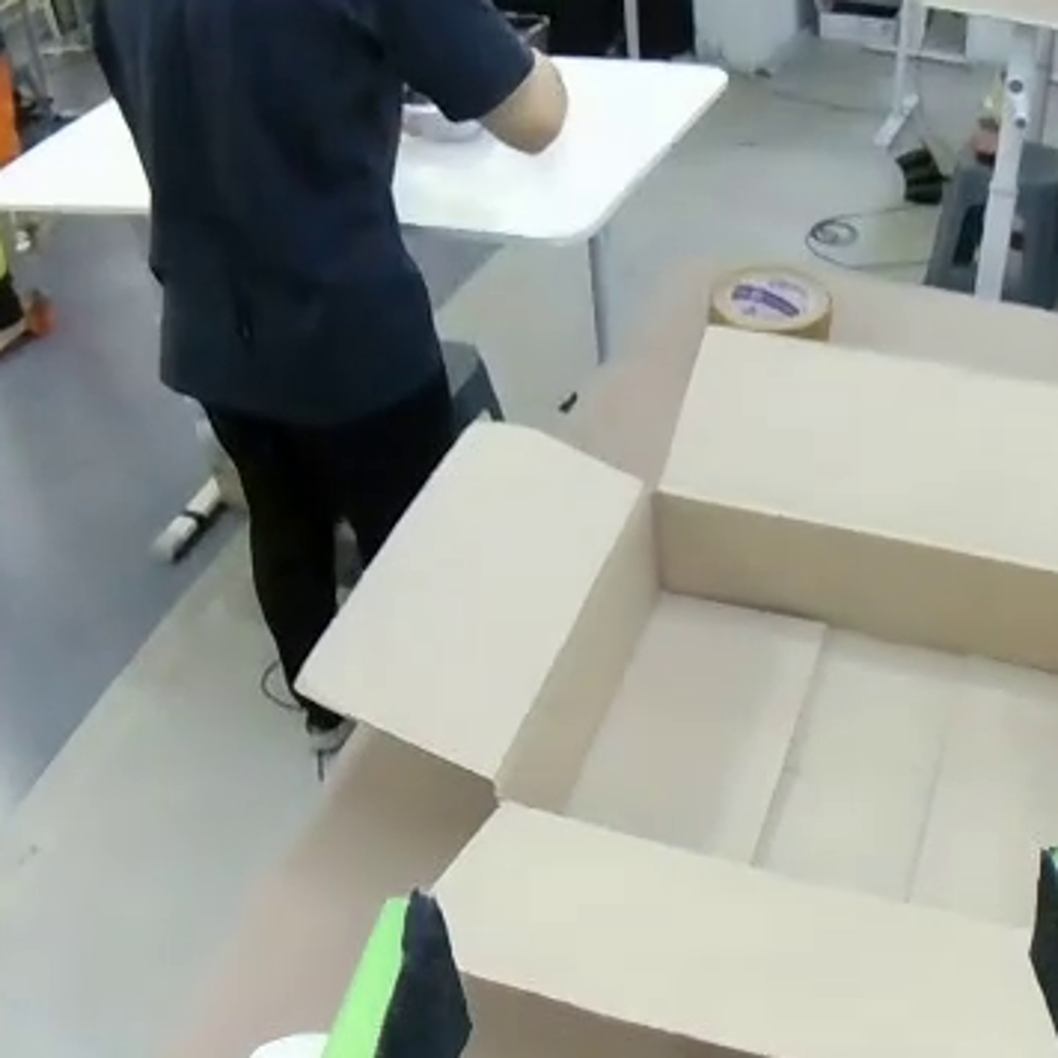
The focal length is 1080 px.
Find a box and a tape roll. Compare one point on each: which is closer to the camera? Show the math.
Box: pixel (786, 696), depth ≈ 70.9 cm
Tape roll: pixel (762, 301), depth ≈ 97.6 cm
Compare the depths: 70.9 < 97.6
Answer: box
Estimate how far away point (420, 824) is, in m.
0.649
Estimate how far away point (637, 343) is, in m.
0.994
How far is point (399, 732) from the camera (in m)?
0.548
